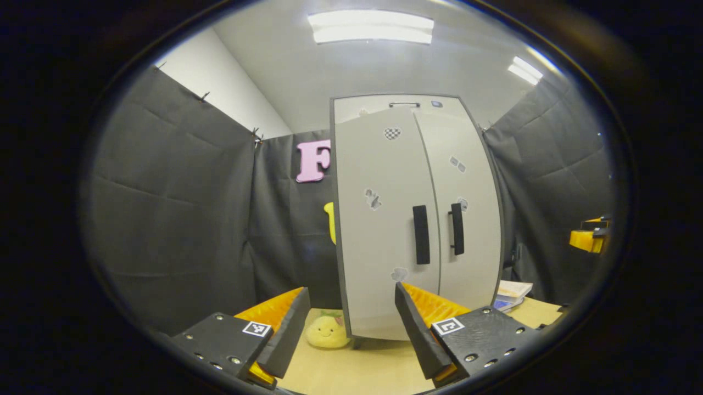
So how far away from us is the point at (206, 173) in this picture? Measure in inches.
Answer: Maybe 29.5 inches.
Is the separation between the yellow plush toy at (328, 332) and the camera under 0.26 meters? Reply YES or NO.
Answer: NO
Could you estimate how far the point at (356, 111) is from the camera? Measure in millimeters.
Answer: 609 millimeters or so.
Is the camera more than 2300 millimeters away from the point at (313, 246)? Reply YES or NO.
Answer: NO
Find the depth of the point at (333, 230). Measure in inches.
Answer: Its depth is about 41.1 inches.
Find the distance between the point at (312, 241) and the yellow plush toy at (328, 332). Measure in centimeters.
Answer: About 63.1 centimeters apart.
